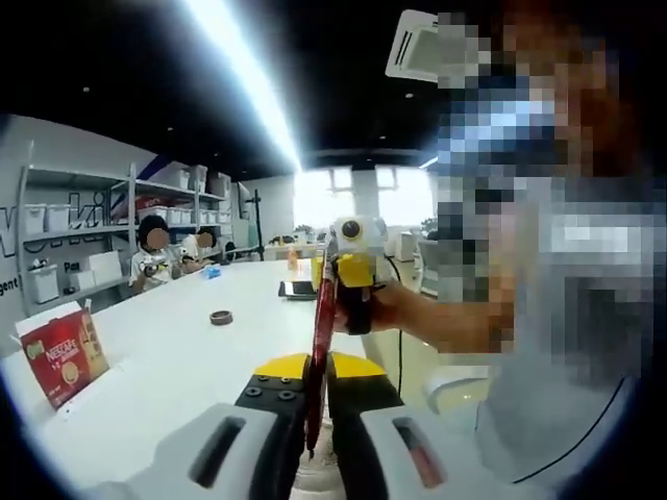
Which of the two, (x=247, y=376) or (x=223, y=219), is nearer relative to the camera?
(x=247, y=376)

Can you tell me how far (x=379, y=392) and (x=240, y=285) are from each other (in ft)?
3.929

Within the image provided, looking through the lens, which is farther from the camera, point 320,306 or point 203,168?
point 203,168

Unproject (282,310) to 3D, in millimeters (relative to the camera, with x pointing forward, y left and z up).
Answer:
(769, 154, -210)

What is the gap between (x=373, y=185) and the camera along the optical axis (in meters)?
4.811

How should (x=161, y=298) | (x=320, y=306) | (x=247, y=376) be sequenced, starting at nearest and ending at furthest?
1. (x=320, y=306)
2. (x=247, y=376)
3. (x=161, y=298)

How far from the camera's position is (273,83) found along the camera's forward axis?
195.5 cm

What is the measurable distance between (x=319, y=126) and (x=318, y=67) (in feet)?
4.903

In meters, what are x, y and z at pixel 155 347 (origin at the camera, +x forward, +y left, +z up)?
(0.449, 0.488, -0.272)

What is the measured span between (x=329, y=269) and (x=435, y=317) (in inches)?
7.91

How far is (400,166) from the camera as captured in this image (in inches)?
185.18

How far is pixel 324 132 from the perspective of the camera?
346.8 cm

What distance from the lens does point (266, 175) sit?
505.9cm

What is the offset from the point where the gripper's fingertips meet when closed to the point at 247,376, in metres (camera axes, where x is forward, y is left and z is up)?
(0.266, 0.161, -0.209)

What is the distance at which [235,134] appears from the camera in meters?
3.084

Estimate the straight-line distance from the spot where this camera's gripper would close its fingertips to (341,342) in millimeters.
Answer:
444

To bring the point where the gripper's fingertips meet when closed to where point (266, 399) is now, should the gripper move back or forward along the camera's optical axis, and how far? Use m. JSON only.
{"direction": "back", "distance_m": 0.058}

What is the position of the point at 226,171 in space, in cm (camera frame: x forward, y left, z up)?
(460.9, 234.2, 192.7)

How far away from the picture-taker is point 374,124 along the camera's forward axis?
10.524 feet

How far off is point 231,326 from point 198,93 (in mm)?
2621

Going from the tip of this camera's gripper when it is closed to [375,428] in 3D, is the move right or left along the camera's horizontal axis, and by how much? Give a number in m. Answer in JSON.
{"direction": "right", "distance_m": 0.017}

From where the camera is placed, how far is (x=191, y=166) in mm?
3363

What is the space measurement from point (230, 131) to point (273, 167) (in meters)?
1.982

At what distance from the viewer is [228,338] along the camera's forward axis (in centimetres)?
55.8

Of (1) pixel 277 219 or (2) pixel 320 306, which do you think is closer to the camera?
(2) pixel 320 306

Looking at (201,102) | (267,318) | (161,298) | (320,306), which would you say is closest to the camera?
(320,306)

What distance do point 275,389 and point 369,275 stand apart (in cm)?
11.9
